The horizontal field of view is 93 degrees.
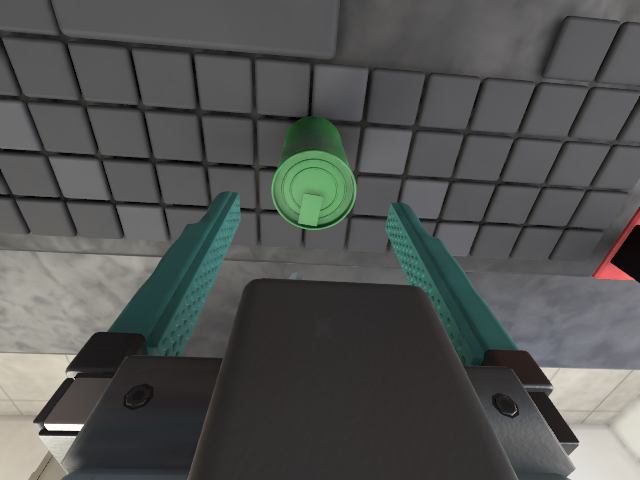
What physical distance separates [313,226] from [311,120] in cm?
11.4

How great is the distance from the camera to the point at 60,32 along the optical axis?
26.0 centimetres

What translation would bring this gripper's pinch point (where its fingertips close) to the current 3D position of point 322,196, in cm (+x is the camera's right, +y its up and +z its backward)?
(0.4, 1.4, -4.1)

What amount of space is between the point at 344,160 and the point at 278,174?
0.149ft

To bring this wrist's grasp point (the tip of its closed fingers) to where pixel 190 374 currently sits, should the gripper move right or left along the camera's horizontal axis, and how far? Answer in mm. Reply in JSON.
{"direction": "left", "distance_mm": 22}

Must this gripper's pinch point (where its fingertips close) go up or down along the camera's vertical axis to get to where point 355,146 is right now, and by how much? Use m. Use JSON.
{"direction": "up", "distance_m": 0.080}

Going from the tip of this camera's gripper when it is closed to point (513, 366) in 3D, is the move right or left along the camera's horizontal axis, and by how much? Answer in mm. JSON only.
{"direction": "right", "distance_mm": 51}

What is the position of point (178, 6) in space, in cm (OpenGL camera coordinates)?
(-11.4, 18.9, -24.6)

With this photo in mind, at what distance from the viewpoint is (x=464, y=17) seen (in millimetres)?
266

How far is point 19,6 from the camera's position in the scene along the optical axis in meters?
0.248

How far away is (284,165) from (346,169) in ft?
0.134

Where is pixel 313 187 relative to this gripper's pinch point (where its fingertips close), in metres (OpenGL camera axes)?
(-0.002, 0.020, -0.040)

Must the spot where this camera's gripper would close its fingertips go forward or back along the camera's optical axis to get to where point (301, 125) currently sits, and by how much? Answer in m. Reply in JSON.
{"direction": "forward", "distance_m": 0.100}

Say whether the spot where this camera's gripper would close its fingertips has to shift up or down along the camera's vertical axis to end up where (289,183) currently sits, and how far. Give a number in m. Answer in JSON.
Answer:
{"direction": "up", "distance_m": 0.022}

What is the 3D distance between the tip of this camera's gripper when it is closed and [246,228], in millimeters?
211

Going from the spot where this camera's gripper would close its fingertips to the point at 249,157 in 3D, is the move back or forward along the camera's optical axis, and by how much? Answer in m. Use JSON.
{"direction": "forward", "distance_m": 0.149}

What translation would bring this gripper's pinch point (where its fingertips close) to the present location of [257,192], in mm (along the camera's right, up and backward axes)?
(-68, 38, -178)

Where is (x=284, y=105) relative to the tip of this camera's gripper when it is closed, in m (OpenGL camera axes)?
(-0.031, 0.113, -0.124)

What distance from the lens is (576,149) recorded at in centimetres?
32.1

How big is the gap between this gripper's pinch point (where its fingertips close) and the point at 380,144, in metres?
0.179
